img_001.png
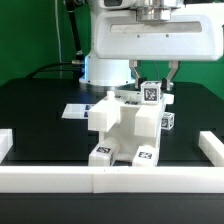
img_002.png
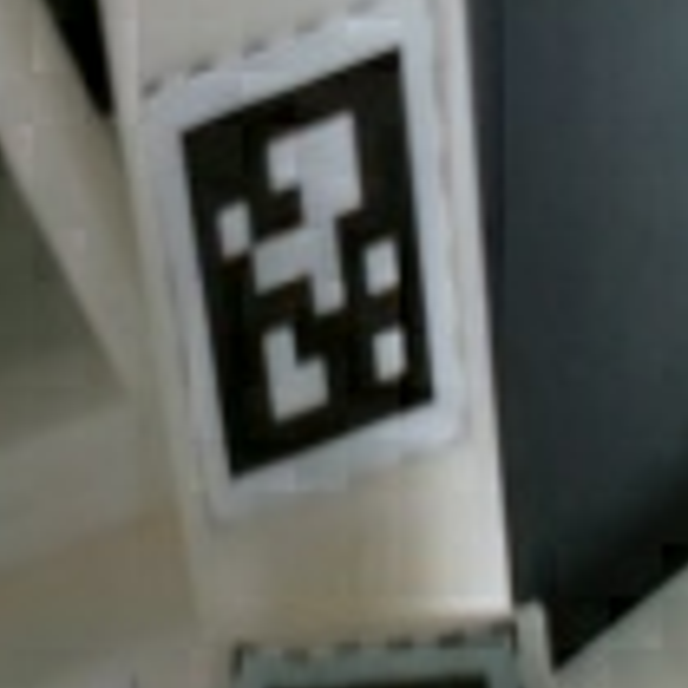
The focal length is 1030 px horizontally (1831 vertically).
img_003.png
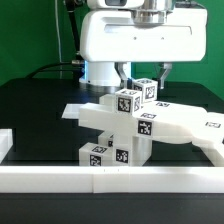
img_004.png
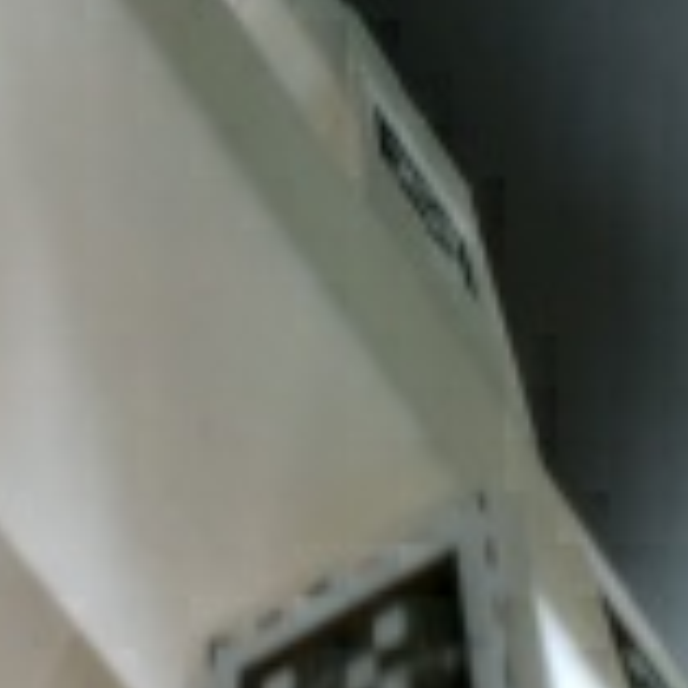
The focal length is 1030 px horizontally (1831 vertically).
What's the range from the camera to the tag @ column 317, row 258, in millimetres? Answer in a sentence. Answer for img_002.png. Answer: The depth of the tag @ column 317, row 258 is 98mm.
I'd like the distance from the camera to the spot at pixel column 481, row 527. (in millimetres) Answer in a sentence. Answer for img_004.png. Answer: Along the camera's viewing axis, the spot at pixel column 481, row 527 is 87mm out.
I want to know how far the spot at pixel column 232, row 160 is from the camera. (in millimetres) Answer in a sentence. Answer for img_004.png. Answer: Along the camera's viewing axis, the spot at pixel column 232, row 160 is 93mm out.
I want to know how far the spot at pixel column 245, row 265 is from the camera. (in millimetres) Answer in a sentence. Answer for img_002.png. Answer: The depth of the spot at pixel column 245, row 265 is 97mm.
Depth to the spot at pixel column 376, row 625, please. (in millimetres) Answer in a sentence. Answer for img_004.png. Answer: Seen from the camera, the spot at pixel column 376, row 625 lies at a depth of 85mm.
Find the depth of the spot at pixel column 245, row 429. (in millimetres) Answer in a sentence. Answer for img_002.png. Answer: The depth of the spot at pixel column 245, row 429 is 101mm.
